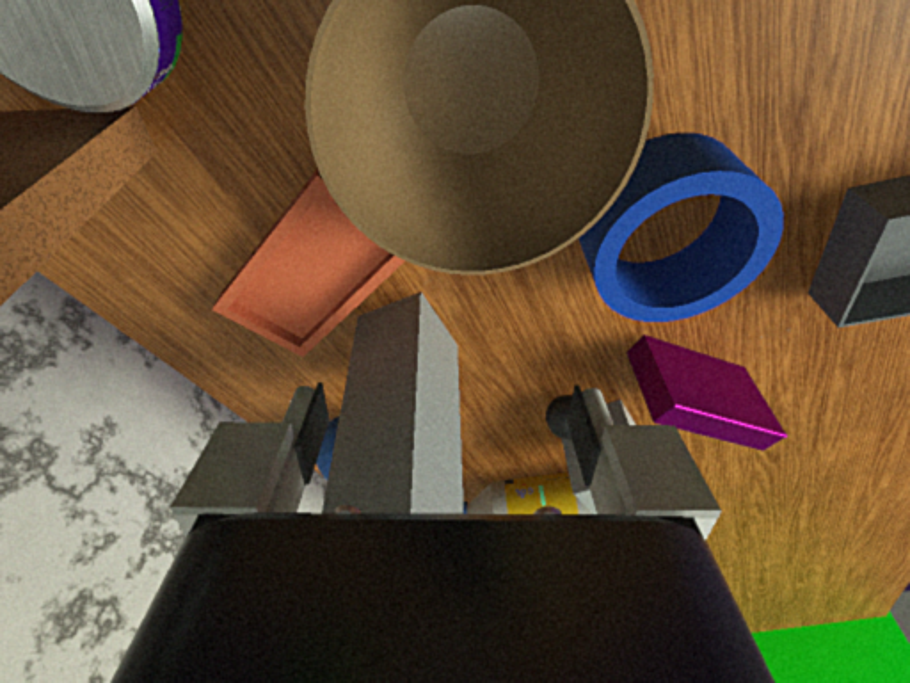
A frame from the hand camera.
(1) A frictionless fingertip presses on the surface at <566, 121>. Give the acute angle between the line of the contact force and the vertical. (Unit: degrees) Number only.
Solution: 55
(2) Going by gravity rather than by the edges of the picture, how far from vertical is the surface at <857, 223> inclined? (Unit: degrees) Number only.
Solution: 0
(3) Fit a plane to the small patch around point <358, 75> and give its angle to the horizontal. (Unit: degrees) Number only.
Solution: 59
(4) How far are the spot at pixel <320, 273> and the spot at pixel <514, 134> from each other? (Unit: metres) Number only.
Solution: 0.152
